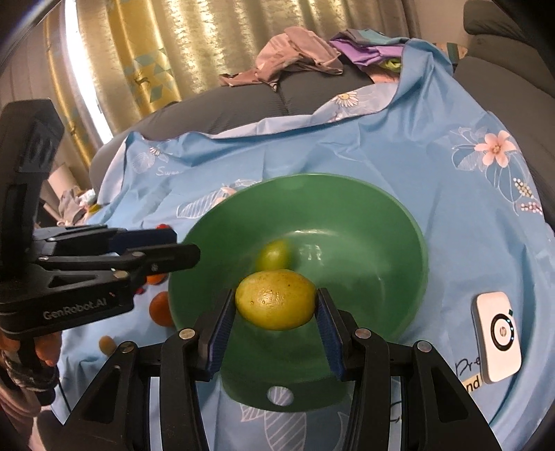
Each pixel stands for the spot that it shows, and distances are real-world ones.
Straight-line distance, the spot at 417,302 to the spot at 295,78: 0.62 m.
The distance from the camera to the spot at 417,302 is 0.10 m.
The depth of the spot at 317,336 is 0.17 m.
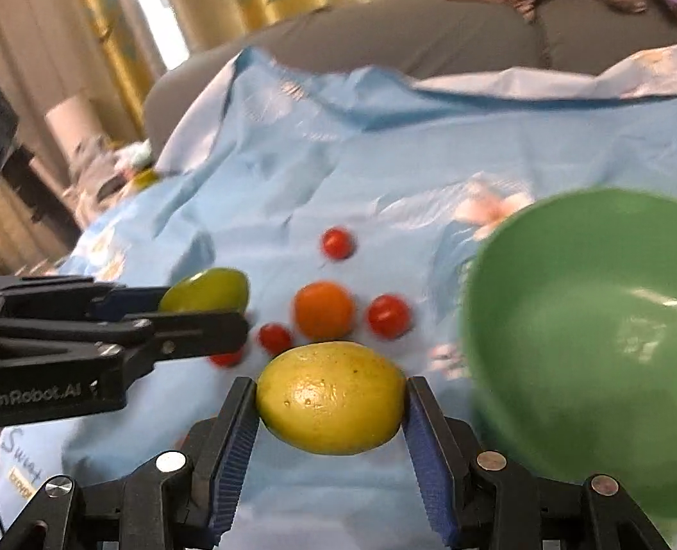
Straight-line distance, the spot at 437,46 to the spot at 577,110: 0.23 m.
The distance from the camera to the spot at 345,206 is 0.37 m.
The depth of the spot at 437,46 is 0.51 m.
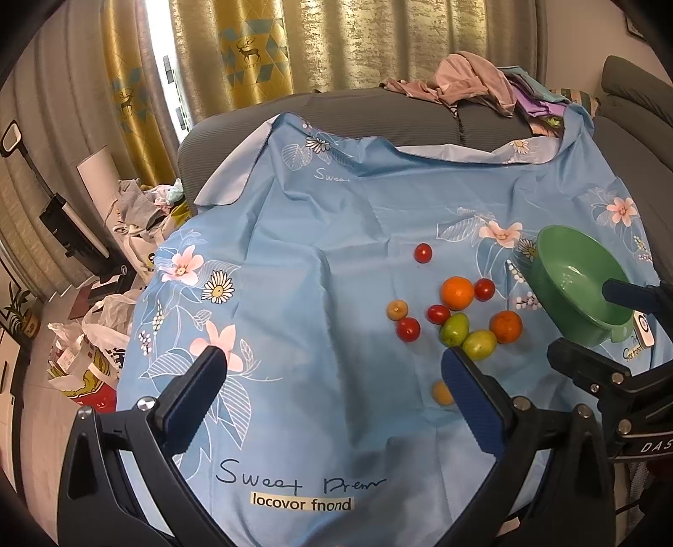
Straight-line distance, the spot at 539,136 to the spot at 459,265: 0.66 m.
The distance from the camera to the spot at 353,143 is 0.52 m.
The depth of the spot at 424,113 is 0.55 m.
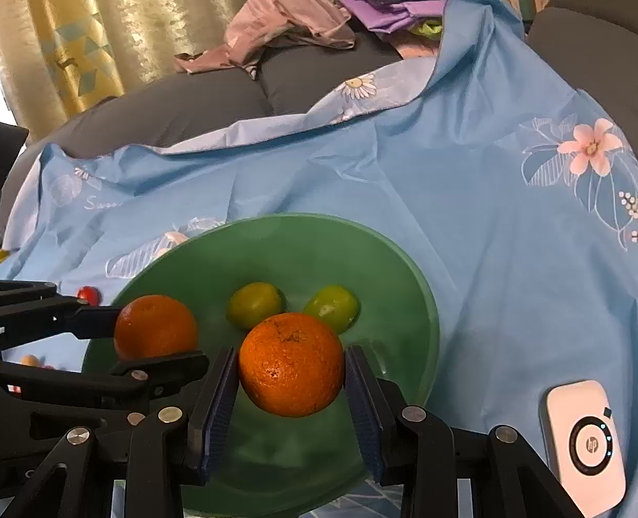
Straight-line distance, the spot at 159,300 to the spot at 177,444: 0.10 m.
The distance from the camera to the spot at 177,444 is 0.06 m.
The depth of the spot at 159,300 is 0.15 m.
